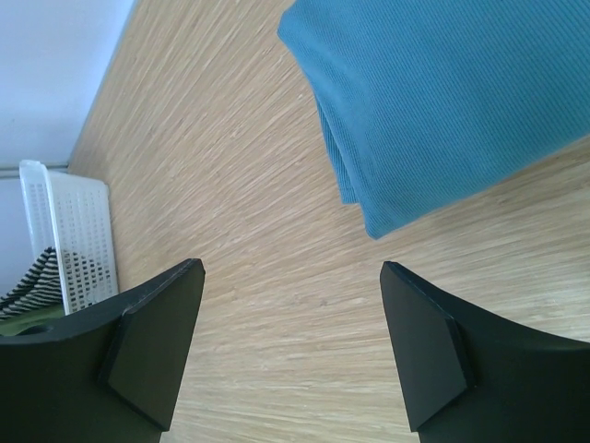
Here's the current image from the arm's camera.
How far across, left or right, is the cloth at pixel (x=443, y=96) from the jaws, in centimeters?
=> 7.9 cm right
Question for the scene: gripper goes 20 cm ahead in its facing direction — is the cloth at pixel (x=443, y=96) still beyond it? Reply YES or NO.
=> NO
